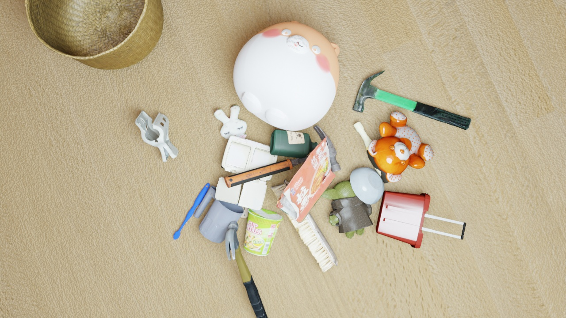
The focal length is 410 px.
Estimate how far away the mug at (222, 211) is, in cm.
109.9
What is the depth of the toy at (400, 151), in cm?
106.4
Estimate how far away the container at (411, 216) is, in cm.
106.8
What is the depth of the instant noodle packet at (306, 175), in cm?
95.4
